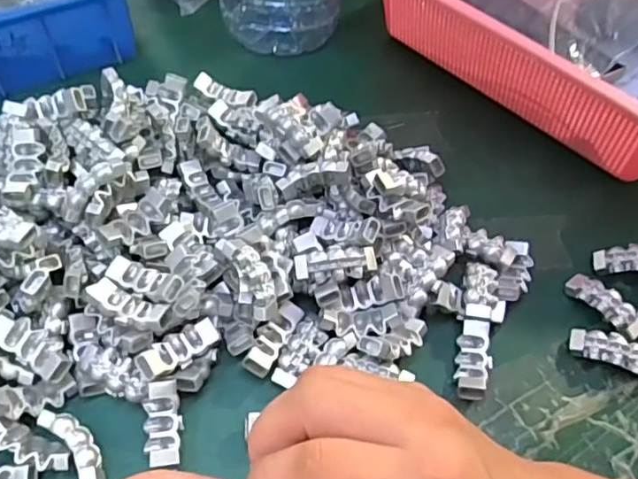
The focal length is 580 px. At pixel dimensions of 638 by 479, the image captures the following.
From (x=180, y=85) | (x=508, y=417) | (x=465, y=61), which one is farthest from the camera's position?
(x=465, y=61)

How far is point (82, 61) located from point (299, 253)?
261mm

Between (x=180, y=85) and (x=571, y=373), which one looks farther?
(x=180, y=85)

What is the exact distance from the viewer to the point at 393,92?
49.0 cm

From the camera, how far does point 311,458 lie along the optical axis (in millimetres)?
183

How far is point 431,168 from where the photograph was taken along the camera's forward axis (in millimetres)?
399

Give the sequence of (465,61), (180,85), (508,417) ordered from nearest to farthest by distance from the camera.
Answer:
(508,417) < (180,85) < (465,61)

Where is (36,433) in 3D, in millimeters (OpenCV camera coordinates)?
(-147, 101, 301)

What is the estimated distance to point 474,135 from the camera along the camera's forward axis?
45.6 cm

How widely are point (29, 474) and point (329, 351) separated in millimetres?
165

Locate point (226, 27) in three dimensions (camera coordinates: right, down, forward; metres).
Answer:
(-0.081, -0.185, 0.506)

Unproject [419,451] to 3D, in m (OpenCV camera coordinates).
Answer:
(0.032, 0.067, 0.185)

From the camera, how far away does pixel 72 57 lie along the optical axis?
461mm

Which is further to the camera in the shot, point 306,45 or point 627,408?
point 306,45

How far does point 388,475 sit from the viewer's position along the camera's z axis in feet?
0.587

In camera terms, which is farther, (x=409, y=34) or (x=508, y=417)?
(x=409, y=34)

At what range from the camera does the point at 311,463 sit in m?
0.182

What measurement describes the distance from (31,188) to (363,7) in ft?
1.120

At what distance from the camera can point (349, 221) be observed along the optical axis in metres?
0.373

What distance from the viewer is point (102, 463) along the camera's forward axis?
29.8 cm

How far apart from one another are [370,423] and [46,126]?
11.32 inches

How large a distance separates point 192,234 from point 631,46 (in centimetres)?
35.5

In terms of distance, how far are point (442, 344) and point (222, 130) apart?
8.24 inches
